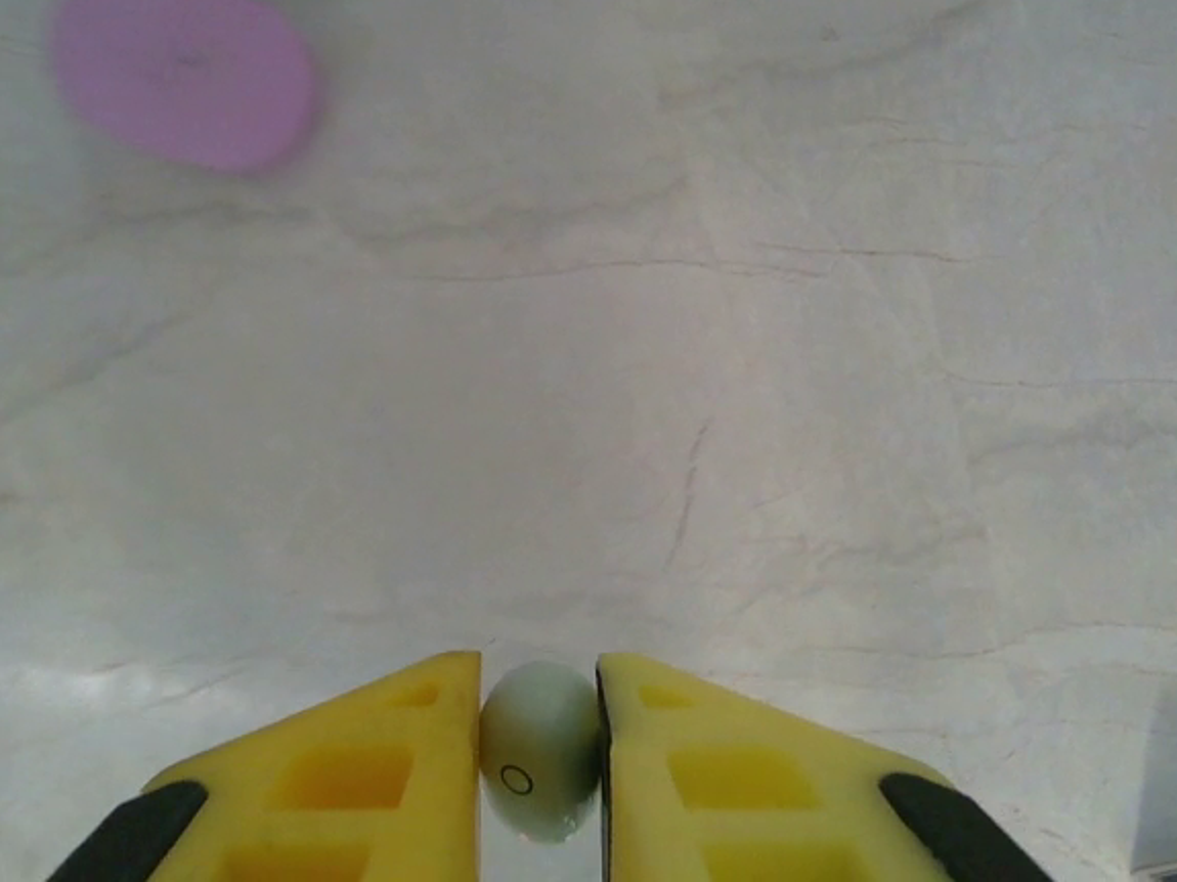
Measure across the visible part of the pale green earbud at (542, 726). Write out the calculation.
Actual size ≈ 2.0 cm
Edges: (542, 662), (542, 842)
Apparent size = 842 - 662 = 180 px
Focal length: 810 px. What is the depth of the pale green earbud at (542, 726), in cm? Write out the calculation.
Distance from the camera = focal length · actual size / apparent size = 810 · 2.0 / 180 = 9.0 cm
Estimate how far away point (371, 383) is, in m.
0.22
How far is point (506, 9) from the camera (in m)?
0.21
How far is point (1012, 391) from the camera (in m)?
0.23
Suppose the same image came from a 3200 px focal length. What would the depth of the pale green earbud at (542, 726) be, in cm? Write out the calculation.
Distance from the camera = focal length · actual size / apparent size = 3200 · 2.0 / 180 = 35.6 cm
